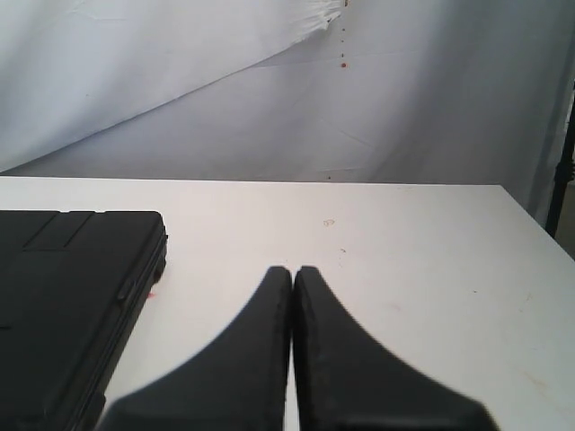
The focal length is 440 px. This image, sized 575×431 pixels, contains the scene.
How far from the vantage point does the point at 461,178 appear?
102.4 cm

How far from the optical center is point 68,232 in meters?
0.445

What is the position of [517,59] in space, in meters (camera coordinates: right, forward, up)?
(0.460, 0.895, 0.277)

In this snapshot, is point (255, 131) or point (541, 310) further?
point (255, 131)

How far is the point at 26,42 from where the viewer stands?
0.869 metres

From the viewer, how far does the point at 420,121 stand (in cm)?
96.6

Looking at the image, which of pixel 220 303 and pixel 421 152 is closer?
pixel 220 303

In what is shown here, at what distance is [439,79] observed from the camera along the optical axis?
3.028 ft

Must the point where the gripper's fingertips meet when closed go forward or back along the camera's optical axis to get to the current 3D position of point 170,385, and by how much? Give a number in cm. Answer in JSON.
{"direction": "back", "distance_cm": 5.9}

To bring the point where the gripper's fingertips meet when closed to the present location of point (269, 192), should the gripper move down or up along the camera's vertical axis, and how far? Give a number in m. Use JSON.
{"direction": "up", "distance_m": 0.042}

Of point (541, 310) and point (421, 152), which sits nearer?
point (541, 310)

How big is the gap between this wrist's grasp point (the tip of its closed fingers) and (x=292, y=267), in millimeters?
376

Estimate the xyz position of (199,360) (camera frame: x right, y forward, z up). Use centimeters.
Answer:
(-1.4, 7.1, -2.6)

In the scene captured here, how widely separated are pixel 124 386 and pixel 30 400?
90 mm

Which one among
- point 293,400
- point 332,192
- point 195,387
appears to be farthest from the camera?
point 332,192

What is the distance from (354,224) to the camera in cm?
58.4

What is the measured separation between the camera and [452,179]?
1.027 metres

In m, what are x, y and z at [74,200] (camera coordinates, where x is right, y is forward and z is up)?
(-0.306, 0.641, -0.004)

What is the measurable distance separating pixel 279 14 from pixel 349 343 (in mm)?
866

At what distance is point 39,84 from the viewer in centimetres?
91.0

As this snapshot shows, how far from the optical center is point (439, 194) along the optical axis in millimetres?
673

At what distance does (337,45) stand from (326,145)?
0.215 metres

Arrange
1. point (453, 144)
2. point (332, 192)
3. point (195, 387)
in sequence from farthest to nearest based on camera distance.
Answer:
1. point (453, 144)
2. point (332, 192)
3. point (195, 387)

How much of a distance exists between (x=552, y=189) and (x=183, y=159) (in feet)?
2.740

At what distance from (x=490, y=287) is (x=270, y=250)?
24.0cm

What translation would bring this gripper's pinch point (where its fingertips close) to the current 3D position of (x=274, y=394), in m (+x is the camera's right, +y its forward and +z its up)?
(-0.003, -0.061, 0.008)

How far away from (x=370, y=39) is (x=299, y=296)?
0.880 metres
